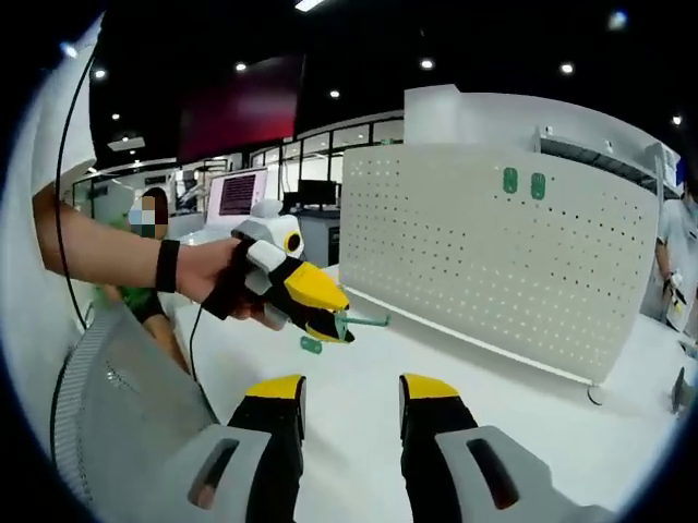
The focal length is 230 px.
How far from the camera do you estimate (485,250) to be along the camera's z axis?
1.172 feet

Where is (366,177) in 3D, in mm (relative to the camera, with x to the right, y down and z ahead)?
(33, -214, 502)

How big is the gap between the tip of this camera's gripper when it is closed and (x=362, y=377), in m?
0.224

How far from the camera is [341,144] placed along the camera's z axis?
4.157 metres

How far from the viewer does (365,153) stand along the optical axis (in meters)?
0.488

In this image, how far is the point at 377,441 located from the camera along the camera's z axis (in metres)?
0.214

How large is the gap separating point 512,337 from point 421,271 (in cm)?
23.0

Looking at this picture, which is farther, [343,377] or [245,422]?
[343,377]

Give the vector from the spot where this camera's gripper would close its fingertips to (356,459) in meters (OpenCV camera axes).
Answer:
(-0.007, 0.152, 0.062)

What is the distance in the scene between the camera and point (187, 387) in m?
0.231

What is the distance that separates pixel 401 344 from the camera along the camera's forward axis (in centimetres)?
40.6

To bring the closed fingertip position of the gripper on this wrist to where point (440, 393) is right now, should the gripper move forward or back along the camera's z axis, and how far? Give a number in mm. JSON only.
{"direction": "back", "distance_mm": 43}

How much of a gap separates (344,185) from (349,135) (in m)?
4.183

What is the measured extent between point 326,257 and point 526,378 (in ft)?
7.082

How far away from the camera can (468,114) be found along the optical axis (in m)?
2.093

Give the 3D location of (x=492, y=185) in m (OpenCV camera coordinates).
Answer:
(0.238, -0.143, 0.322)

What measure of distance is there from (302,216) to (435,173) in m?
2.241

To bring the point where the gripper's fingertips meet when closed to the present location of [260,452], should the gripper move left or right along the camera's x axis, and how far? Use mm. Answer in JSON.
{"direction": "left", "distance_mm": 38}

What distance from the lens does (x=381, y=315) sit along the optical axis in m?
0.507

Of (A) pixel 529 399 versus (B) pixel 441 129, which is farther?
(B) pixel 441 129

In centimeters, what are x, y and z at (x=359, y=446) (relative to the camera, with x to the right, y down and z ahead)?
(0.8, 20.2, 20.8)

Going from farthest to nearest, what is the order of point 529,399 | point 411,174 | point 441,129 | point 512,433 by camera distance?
point 441,129 → point 411,174 → point 529,399 → point 512,433

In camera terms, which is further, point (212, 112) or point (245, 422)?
point (212, 112)

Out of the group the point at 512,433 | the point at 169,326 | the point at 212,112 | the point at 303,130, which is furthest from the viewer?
the point at 303,130

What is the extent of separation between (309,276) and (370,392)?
0.217m

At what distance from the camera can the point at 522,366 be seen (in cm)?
31.7

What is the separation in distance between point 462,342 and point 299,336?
321 millimetres
